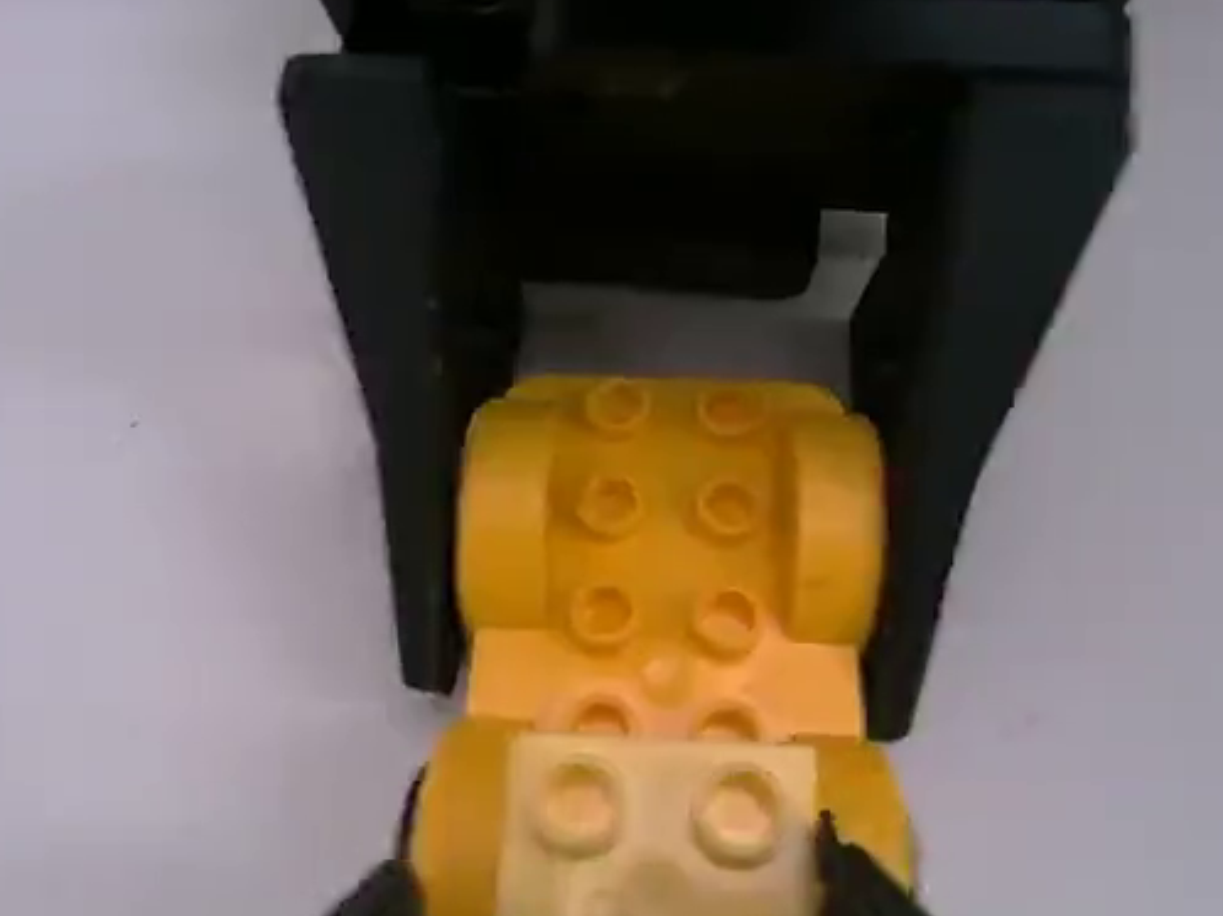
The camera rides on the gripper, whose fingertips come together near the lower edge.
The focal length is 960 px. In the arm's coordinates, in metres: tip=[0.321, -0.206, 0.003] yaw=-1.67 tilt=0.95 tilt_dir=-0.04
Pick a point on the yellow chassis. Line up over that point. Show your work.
Yellow chassis: pixel (661, 556)
Going straight down, the gripper lands at: (620, 902)
Error right in the picture ≈ 0.004 m
Error up in the picture ≈ 0.046 m
Picture right, in the arm's axes = (cos(yaw), sin(yaw)) = (cos(-1.67), sin(-1.67)) = (-0.099, -0.995)
Picture up, in the arm's axes = (-sin(yaw), cos(yaw)) = (0.995, -0.099)
Move = error right * picture right + error up * picture up = 0.004 * (-0.099, -0.995) + 0.046 * (0.995, -0.099) = (0.045, -0.009) m
Goal = tip + move = (0.321, -0.206) + (0.045, -0.009) = (0.366, -0.215) m
Distance to move = sqrt(0.045^2 + (-0.009)^2) = 0.046 m
Lined up to begin with (within 0.02 m)? 0.046 >= 0.02, so no
